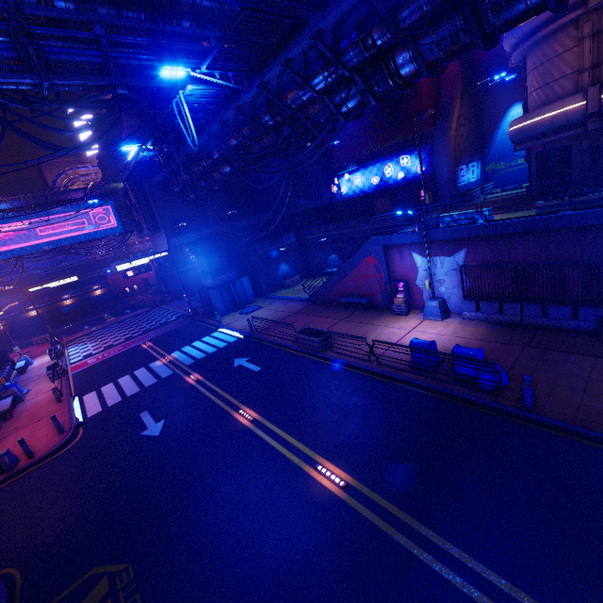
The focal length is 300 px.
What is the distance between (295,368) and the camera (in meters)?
15.6

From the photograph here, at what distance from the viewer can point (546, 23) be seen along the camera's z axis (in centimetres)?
1389

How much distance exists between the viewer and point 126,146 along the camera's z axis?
15438 mm

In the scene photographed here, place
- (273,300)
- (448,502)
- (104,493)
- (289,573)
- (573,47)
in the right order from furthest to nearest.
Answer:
(273,300) > (573,47) > (104,493) > (448,502) > (289,573)

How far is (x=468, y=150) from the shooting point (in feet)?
89.4

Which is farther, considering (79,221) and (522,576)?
(79,221)

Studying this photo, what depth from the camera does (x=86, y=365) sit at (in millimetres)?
25734

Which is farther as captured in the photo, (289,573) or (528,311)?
(528,311)

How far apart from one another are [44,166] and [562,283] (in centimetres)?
8053

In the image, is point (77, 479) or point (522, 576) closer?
point (522, 576)

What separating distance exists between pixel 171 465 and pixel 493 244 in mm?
16340

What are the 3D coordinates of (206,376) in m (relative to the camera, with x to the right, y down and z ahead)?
(-5.51, 4.36, 17.53)

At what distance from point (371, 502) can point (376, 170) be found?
97.5 feet

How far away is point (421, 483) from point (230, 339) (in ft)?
55.0

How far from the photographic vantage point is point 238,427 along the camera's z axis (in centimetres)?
1230

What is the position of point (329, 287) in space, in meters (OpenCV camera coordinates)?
(2.11, -1.04, 22.86)

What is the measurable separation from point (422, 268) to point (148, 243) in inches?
2412

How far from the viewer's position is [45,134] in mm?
74688

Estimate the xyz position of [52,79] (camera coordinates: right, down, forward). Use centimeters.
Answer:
(-905, -806, 1095)

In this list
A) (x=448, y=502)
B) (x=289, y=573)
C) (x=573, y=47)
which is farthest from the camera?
(x=573, y=47)

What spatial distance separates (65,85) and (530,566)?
20.1 m

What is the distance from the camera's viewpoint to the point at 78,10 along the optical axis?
457 inches

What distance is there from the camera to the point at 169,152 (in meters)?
17.6
